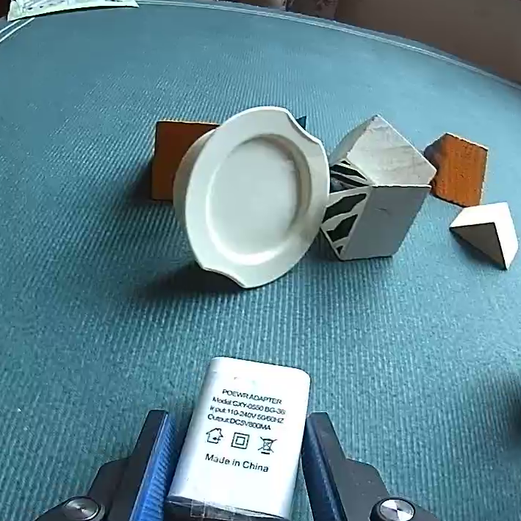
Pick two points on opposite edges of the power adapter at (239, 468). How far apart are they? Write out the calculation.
Actual size ≈ 2.8 cm
Endpoints: (178, 459), (295, 478)
Size in the image = √((295 - 178)² + (478 - 459)²) = 119 px
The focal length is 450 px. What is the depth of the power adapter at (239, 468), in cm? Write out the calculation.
Depth = focal length · actual size / size in the image = 450 · 2.8 / 119 = 10.6 cm
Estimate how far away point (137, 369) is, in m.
0.140
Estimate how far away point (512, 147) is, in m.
0.316
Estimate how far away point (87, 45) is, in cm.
31.9
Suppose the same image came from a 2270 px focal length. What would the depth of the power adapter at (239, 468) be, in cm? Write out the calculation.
Depth = focal length · actual size / size in the image = 2270 · 2.8 / 119 = 53.4 cm
